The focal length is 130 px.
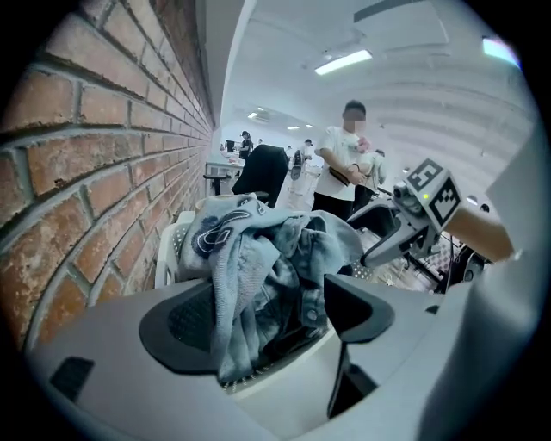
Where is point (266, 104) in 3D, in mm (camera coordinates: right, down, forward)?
(-178, -2525, 2348)

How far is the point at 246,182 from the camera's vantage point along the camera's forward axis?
127.8cm

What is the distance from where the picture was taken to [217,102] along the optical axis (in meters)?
0.882

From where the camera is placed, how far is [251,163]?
4.105 ft

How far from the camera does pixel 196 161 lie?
889 mm

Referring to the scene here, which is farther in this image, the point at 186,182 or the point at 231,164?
the point at 231,164

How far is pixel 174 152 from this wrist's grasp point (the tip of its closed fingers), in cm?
54.4

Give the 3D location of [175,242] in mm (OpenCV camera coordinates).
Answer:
(-163, 42, 180)

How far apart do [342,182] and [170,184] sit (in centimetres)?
105.9

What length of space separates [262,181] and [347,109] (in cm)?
99.2

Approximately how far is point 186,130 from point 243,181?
0.827 m

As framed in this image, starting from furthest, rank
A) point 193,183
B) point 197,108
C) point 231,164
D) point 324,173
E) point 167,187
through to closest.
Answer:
1. point 231,164
2. point 324,173
3. point 193,183
4. point 197,108
5. point 167,187

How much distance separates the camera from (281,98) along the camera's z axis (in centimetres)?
231.0

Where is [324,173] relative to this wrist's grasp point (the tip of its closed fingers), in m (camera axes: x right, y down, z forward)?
(0.405, -0.417, 0.895)

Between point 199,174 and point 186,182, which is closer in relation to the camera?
point 186,182

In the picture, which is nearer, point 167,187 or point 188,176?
point 167,187

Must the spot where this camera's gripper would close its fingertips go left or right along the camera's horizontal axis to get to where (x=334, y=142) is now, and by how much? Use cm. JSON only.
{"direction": "right", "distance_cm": 45.3}

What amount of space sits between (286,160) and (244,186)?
486 mm

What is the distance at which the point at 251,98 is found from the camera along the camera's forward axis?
2.204 metres

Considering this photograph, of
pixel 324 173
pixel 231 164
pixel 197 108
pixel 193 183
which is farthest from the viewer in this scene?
pixel 231 164

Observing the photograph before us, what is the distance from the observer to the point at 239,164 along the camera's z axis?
1.875 m

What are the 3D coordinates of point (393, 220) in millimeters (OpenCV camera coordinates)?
(209, 5, 178)

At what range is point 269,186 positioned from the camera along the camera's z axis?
1215 millimetres

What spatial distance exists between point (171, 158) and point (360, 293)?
22.17 inches

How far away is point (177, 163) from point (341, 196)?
3.557 feet

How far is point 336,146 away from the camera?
2.844 ft
